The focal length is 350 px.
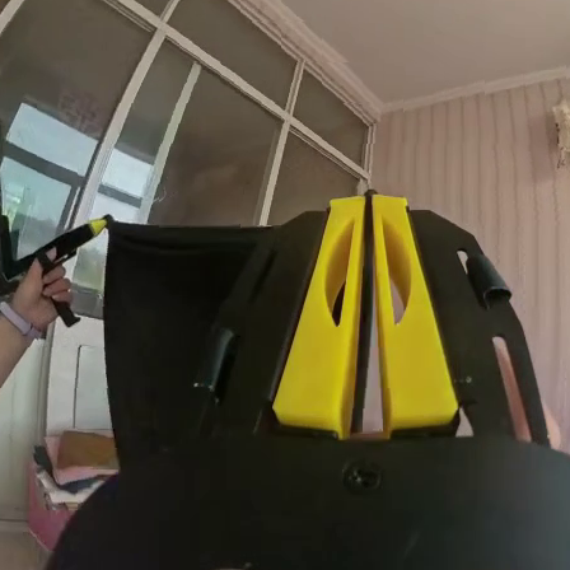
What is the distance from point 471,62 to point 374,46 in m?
0.804

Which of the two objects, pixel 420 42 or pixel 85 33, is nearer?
pixel 85 33

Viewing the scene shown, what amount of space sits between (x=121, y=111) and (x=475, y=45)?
96.18 inches

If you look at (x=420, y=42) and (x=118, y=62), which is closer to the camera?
(x=118, y=62)

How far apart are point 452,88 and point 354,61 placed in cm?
91.7

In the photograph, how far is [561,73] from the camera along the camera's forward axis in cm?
187.8

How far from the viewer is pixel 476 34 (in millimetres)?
1836

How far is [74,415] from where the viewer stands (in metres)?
1.520

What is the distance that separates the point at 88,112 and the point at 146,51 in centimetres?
47.0

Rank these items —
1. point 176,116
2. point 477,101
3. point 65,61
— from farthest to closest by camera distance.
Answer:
point 477,101
point 176,116
point 65,61

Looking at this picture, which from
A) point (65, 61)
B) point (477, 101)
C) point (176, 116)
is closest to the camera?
point (65, 61)

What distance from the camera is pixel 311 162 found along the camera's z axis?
8.671 feet

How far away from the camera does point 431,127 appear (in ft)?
8.853

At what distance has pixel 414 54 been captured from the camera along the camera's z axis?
2214 millimetres

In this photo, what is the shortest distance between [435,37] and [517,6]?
651 millimetres

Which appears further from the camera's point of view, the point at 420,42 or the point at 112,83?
the point at 420,42

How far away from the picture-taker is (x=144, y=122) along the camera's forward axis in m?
1.787

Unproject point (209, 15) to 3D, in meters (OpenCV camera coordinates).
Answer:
(-0.571, -1.645, 1.835)

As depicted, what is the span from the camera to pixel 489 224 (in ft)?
7.585

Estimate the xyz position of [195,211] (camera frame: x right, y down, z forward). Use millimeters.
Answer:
(-551, -420, 2120)

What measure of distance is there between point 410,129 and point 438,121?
0.908 feet

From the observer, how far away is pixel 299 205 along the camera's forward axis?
8.578ft

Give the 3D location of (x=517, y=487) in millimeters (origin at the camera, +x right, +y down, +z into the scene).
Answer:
(33, 34, 44)
